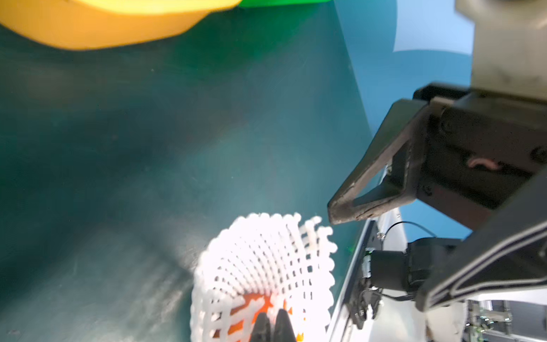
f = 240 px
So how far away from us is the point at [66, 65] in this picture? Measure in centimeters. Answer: 13.6 centimeters or so.
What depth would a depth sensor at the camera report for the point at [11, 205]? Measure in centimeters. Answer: The camera is 11.2 centimeters from the point at [11, 205].
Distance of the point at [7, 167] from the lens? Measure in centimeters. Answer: Roughly 11.3 centimeters from the viewpoint.
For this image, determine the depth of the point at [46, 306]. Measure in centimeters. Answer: Roughly 11.6 centimeters.
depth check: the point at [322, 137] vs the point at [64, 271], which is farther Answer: That's the point at [322, 137].
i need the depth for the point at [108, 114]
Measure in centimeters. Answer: Somewhere near 14.9 centimeters.
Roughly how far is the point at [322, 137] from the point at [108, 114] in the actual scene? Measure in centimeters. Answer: About 28.1 centimeters apart.
